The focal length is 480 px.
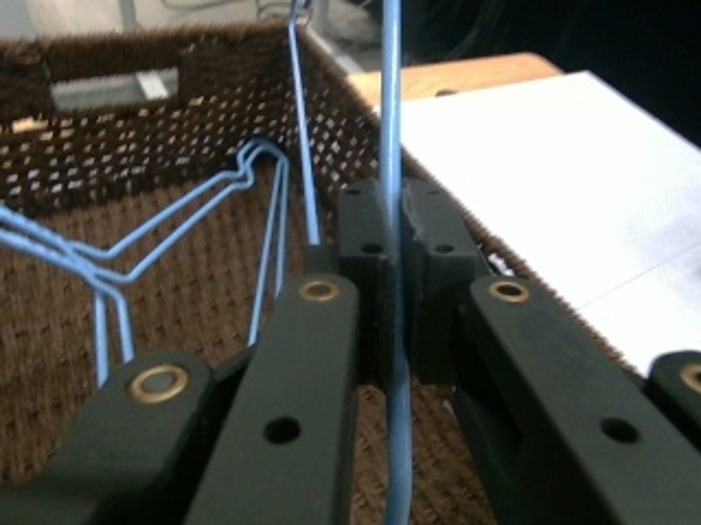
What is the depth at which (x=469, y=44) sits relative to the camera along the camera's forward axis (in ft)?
5.353

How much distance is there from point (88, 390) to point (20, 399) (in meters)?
0.033

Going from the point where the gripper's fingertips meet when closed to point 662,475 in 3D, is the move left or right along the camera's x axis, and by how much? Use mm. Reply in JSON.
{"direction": "right", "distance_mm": 25}

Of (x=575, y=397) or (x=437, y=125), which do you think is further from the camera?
(x=437, y=125)

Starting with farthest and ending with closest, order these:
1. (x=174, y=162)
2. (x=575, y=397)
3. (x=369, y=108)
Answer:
1. (x=174, y=162)
2. (x=369, y=108)
3. (x=575, y=397)

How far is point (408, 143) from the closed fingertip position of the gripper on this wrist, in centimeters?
40.9

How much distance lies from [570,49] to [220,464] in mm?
1668

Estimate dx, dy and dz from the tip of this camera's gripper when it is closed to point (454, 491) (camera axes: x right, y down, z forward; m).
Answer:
(0.053, 0.134, 0.159)

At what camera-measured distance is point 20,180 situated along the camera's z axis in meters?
0.324

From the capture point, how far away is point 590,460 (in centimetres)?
4.8

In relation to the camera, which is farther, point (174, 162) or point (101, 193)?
point (174, 162)

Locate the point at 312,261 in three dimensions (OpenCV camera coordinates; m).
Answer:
(-0.008, 0.000, 0.098)

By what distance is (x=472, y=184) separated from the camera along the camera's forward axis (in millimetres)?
467

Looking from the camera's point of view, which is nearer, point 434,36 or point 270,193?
point 270,193

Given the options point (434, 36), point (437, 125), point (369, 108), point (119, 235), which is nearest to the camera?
point (369, 108)

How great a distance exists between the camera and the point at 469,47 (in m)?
1.635

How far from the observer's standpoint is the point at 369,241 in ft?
0.302

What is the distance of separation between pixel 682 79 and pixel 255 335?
129.0cm

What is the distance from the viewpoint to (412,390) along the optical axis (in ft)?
0.994

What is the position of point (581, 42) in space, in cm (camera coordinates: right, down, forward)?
(68.0, -64.8, 138.3)

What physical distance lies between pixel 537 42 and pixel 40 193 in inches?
62.43

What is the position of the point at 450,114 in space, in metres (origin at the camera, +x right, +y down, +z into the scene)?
(0.116, -0.172, 0.551)

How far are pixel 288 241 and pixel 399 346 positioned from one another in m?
0.277

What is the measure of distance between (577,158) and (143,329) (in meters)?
0.485

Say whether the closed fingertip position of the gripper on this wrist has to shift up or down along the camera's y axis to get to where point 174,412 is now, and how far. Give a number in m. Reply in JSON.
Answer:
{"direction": "down", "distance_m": 0.023}

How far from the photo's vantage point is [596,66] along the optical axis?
134.9 centimetres

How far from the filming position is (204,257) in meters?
0.340
